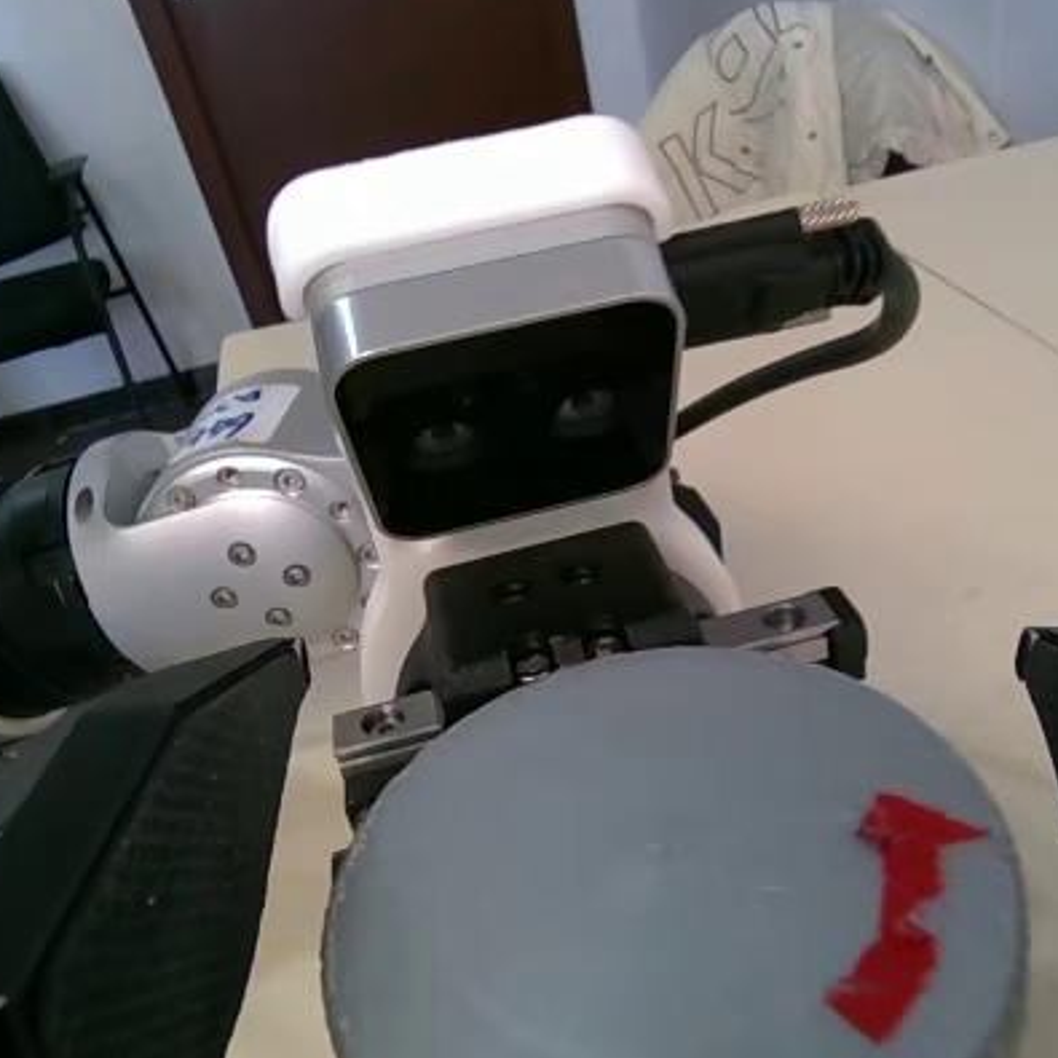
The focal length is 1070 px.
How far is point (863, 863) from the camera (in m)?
0.072
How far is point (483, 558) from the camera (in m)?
0.158
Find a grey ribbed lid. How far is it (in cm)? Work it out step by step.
Location: (606, 906)
Endpoints: (325, 940), (1024, 940)
Size in pixels = 1024 - 325 = 699 px
Actual size ≈ 4.9 cm
Depth = focal length · actual size / size in pixels = 1070 · 4.9 / 699 = 7.5 cm
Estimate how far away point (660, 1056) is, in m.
0.063
